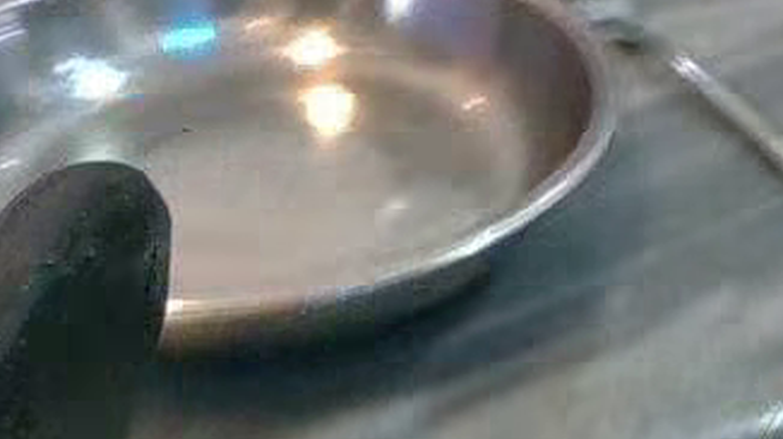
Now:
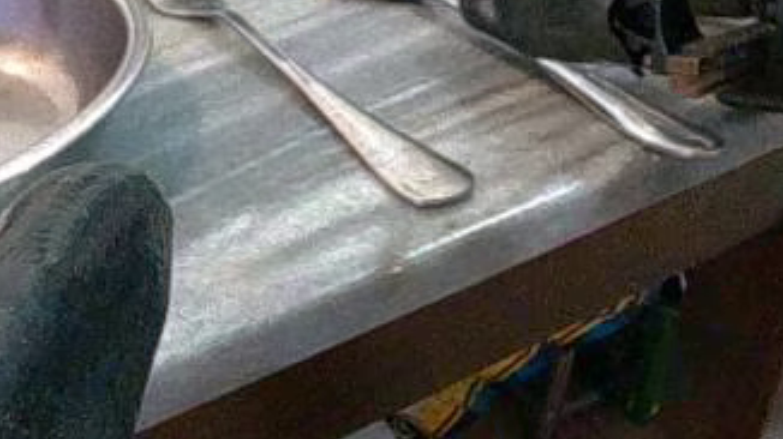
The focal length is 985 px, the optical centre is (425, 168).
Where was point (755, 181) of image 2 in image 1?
out of view
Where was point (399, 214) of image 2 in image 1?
out of view
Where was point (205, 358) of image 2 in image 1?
out of view
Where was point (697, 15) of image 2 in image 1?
out of view
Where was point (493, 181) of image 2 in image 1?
out of view
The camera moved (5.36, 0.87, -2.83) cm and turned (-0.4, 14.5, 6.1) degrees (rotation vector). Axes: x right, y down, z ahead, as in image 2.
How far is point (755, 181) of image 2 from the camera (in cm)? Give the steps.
In image 1: out of view, so can't triangulate
Depth by eye ≈ 30.3 cm
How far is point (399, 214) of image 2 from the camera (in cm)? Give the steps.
In image 1: out of view, so can't triangulate
Depth by eye ≈ 23.9 cm
